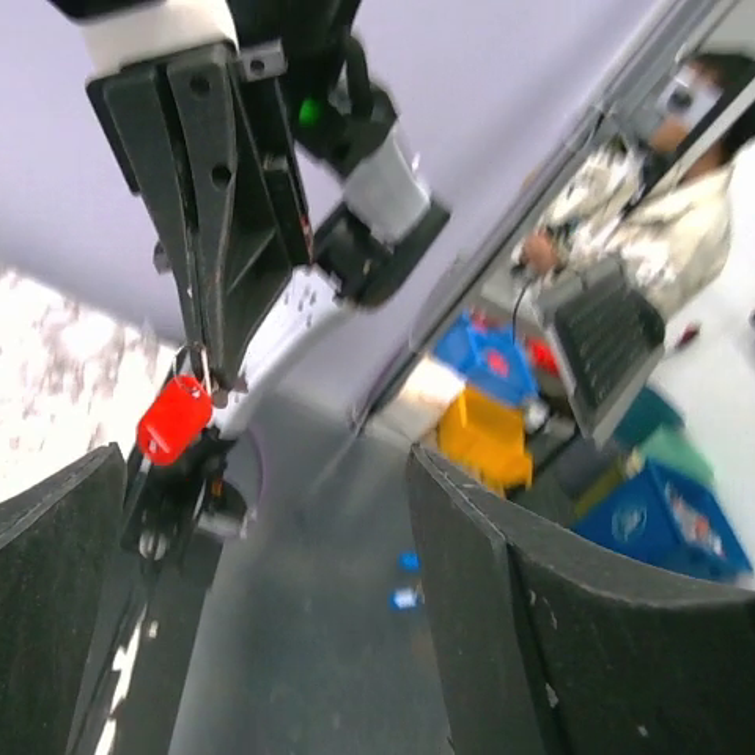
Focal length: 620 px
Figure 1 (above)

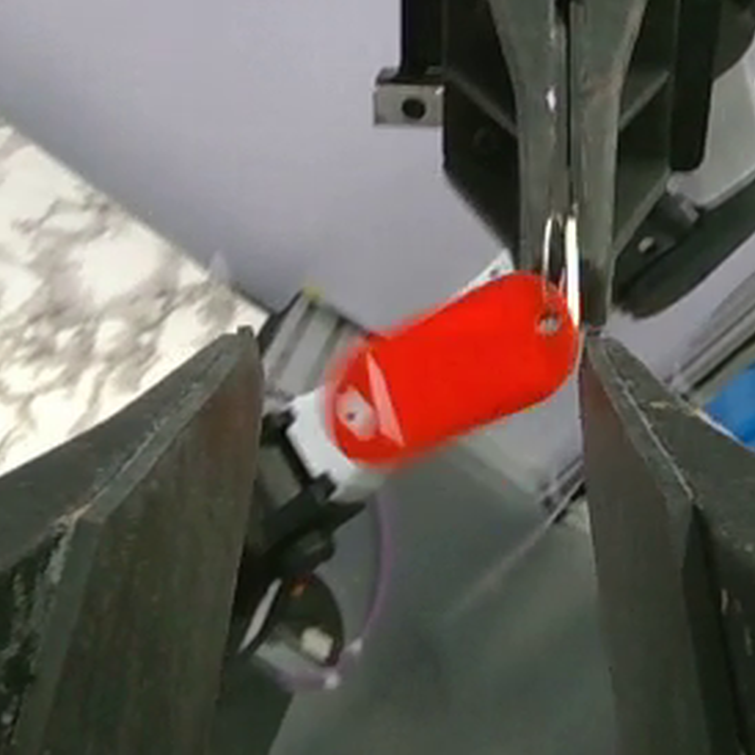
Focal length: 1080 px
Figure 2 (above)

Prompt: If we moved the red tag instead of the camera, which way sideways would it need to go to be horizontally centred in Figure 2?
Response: left

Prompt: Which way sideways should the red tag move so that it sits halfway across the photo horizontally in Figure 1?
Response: right

